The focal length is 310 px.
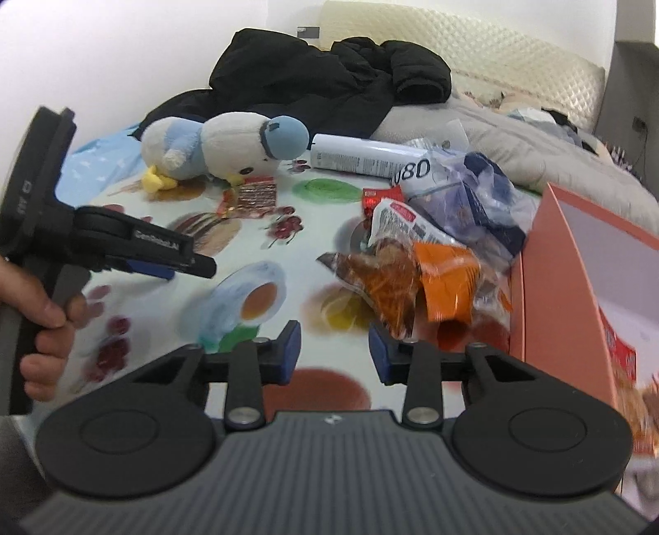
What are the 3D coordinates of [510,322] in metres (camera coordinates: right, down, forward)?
(0.177, 0.067, 0.264)

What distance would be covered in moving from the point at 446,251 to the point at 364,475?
0.857ft

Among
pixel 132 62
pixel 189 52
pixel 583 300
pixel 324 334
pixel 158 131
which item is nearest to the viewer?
pixel 583 300

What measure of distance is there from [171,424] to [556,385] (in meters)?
0.088

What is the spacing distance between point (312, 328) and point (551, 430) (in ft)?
0.719

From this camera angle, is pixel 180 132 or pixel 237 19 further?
pixel 237 19

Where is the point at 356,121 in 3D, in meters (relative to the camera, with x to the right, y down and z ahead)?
(0.044, -0.267, 0.564)

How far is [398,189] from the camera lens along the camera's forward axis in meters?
0.418

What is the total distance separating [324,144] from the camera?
0.468 meters

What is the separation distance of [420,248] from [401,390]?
0.131 meters

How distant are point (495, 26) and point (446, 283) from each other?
5.921ft

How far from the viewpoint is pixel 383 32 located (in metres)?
1.437

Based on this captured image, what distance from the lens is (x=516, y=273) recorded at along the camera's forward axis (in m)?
0.300

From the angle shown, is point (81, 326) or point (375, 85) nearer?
point (81, 326)

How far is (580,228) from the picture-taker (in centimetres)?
27.1

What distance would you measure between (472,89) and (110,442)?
1911mm

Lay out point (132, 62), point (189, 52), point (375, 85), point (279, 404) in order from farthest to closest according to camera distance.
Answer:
point (189, 52)
point (132, 62)
point (375, 85)
point (279, 404)

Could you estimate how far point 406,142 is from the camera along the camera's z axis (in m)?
0.545

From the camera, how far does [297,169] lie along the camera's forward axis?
49.4 centimetres

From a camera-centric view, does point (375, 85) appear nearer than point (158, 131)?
No

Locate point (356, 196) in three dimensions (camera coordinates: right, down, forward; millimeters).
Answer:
(33, -86, 434)

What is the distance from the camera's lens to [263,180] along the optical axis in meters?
0.424

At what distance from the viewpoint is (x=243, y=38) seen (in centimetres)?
56.9
